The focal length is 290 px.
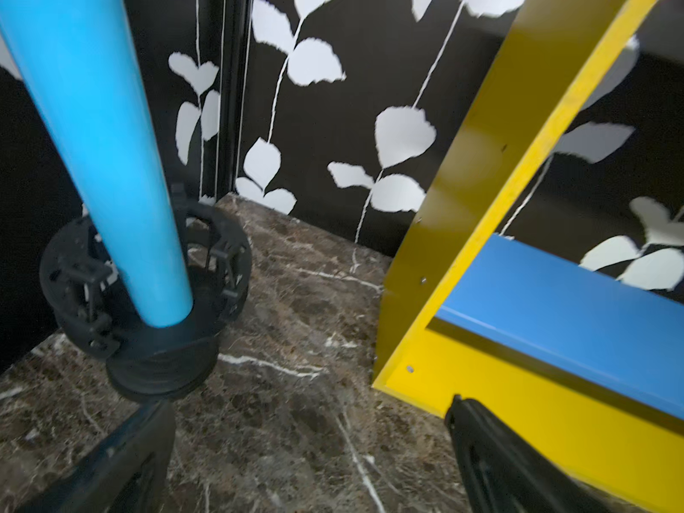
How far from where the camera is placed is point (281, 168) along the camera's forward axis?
0.551 meters

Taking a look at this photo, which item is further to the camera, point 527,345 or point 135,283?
point 527,345

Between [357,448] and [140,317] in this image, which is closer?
[140,317]

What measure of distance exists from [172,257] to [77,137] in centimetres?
6.4

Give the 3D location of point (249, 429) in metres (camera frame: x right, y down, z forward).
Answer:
(-0.091, 0.157, 0.275)

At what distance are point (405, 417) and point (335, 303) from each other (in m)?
0.163

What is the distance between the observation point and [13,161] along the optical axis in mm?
225

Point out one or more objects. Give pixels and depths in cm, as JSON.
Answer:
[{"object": "blue microphone-shaped pole", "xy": [107, 156], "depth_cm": 9.8}]

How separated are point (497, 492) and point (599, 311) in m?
0.362

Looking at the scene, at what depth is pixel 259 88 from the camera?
0.483m

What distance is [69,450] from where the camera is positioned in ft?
0.705

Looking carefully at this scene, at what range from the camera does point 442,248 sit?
0.934 feet

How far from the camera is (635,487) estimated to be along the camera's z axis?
1.209ft

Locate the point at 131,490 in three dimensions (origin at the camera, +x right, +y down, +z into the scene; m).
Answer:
(-0.055, 0.056, 0.070)

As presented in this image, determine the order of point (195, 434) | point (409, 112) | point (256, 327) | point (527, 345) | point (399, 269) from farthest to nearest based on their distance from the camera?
point (409, 112) > point (399, 269) > point (256, 327) > point (527, 345) > point (195, 434)

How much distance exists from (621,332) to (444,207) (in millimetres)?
220

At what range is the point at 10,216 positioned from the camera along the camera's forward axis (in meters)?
0.233

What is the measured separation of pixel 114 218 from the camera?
113mm
